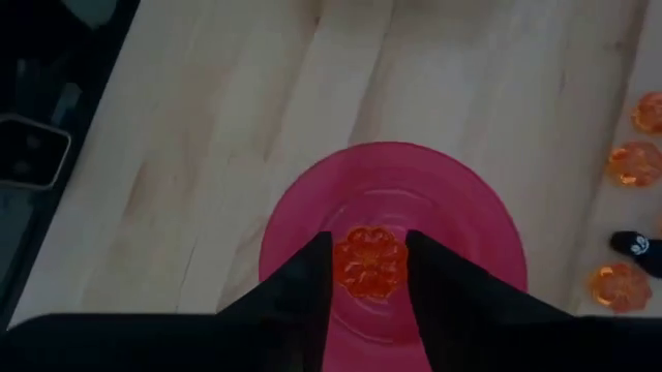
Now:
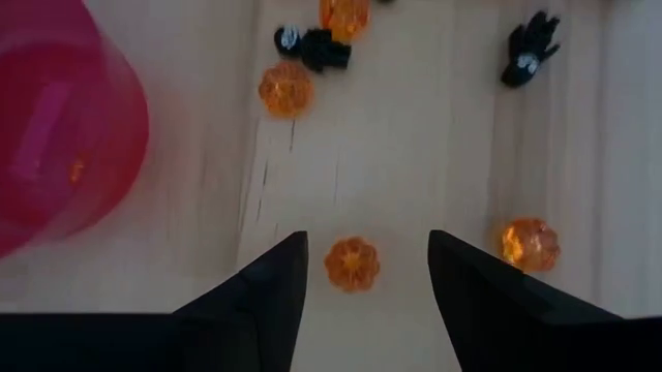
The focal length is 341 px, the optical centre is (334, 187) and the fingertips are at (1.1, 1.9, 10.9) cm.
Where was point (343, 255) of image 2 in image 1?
out of view
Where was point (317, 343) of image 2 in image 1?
out of view
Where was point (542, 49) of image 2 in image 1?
out of view
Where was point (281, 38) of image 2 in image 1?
[633, 245]
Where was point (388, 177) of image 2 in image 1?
out of view
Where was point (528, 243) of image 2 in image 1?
out of view
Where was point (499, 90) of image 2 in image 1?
out of view
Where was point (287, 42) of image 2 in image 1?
[638, 249]
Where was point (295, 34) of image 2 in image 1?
[647, 243]
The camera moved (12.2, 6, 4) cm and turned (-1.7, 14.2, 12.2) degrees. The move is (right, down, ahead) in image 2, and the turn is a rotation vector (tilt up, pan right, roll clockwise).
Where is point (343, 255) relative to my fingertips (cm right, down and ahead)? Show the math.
In image 1: out of view, so can't triangulate
Estimated depth ≈ 15.0 cm
Right of the camera = (x − centre x) × depth ÷ focal length = (343 − 334) × 15.0 ÷ 341 = 0.4 cm
Down from the camera = (y − centre y) × depth ÷ focal length = (255 − 187) × 15.0 ÷ 341 = 3.0 cm
Offset = (right, down, depth) − fingertips = (0.4, 3.0, 15.0) − (1.1, 1.9, 10.9) = (-0.7, 1.1, 4.1) cm
Between the fingers? no
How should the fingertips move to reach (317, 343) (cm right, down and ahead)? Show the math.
In image 1: out of view, so can't triangulate
Estimated depth ≈ 14.8 cm
Right of the camera = (x − centre x) × depth ÷ focal length = (317 − 334) × 14.8 ÷ 341 = -0.7 cm
Down from the camera = (y − centre y) × depth ÷ focal length = (343 − 187) × 14.8 ÷ 341 = 6.8 cm
Offset = (right, down, depth) − fingertips = (-0.7, 6.8, 14.8) − (1.1, 1.9, 10.9) = (-1.8, 4.9, 3.9) cm
Between the fingers? no
